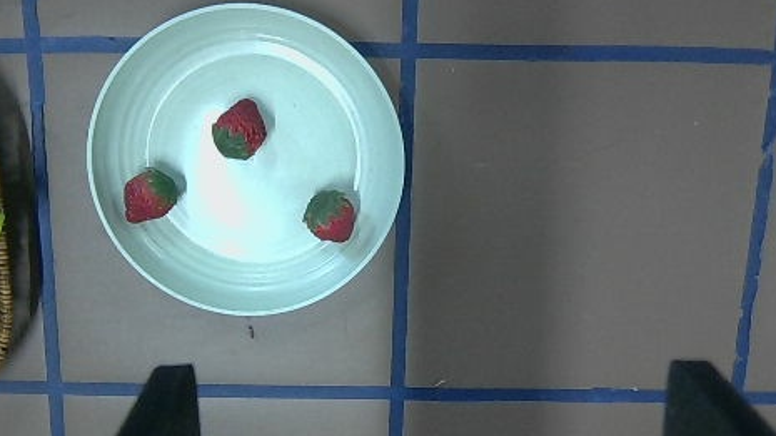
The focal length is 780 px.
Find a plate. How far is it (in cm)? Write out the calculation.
Pixel: (152, 264)
Edge pixels: (87, 160), (404, 160)
Size in pixels = 404 − 87 = 317 px
Physical size ≈ 19.6 cm
Distance = focal length × physical size ÷ size in pixels = 780 × 19.6 ÷ 317 = 48.2 cm
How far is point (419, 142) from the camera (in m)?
0.507
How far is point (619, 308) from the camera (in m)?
0.532
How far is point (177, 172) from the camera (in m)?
0.504
